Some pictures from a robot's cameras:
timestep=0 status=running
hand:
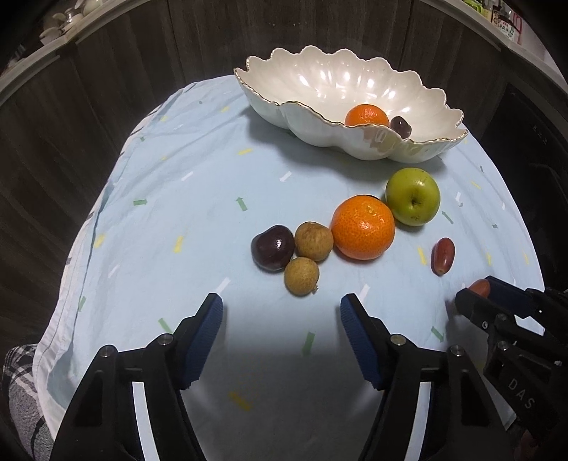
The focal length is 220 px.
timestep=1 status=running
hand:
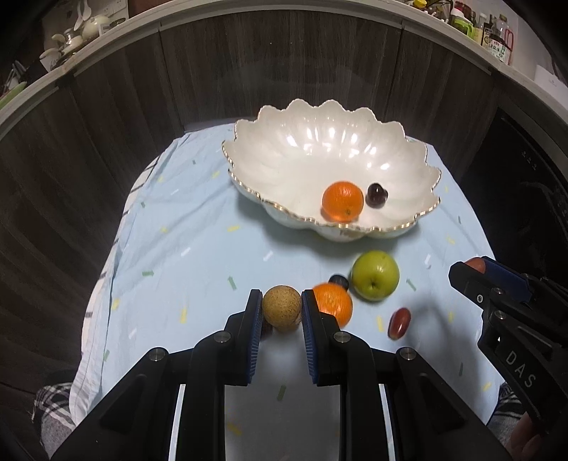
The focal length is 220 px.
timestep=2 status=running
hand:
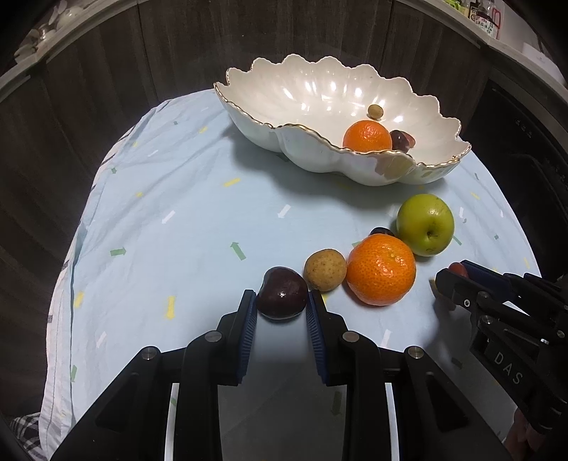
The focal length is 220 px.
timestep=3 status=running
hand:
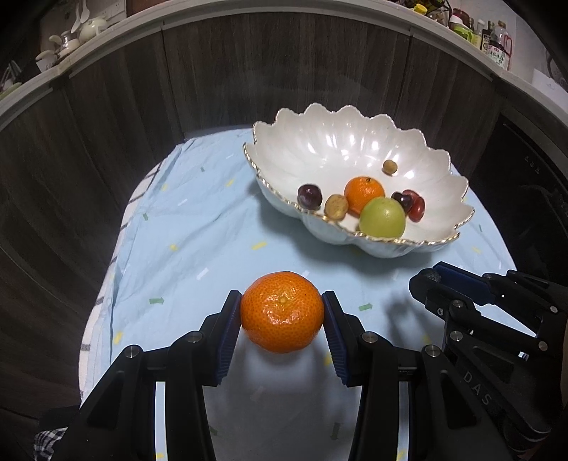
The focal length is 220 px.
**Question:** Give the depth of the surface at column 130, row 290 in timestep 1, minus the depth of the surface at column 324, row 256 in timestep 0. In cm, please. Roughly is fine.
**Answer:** 6

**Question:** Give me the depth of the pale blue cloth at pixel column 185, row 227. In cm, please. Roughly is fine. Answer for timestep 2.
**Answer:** 16

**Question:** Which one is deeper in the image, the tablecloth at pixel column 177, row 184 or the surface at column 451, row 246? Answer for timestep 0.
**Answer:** tablecloth at pixel column 177, row 184

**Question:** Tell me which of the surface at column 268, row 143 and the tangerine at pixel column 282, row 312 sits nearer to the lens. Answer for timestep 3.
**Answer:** tangerine at pixel column 282, row 312

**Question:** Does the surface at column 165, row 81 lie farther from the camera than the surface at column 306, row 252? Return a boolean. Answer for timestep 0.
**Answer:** True

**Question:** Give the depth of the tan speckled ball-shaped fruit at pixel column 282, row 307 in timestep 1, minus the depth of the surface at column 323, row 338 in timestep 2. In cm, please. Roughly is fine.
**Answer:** 3

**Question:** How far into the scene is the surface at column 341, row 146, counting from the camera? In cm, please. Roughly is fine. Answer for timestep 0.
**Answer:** 17

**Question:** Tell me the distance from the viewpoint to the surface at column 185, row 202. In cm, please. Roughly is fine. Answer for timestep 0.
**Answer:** 18

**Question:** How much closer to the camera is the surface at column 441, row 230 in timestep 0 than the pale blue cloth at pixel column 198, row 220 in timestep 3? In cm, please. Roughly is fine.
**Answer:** 7

